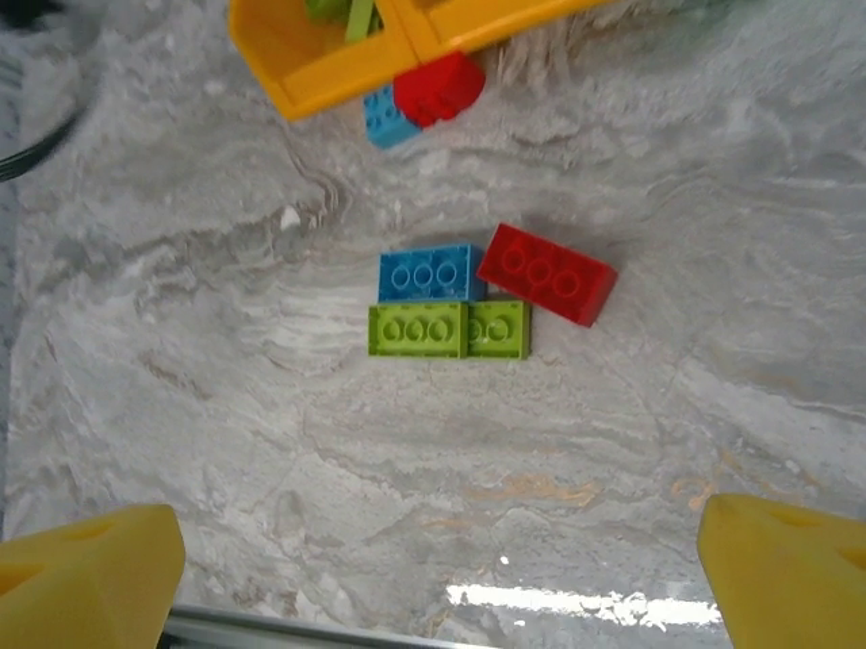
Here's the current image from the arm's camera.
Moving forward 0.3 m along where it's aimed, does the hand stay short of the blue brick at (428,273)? no
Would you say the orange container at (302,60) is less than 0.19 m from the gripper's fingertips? no
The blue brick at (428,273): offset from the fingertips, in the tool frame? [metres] The TCP reaches the blue brick at (428,273) after a tool-frame translation of 0.004 m left, 0.033 m down and 0.223 m forward.
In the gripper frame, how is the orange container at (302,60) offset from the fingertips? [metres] It's 0.096 m left, 0.084 m up and 0.358 m forward in the gripper's frame.
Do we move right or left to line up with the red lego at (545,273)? Right, as far as I can tell.
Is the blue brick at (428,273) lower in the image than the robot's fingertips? No.
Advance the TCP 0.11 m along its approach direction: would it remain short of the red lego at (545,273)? yes
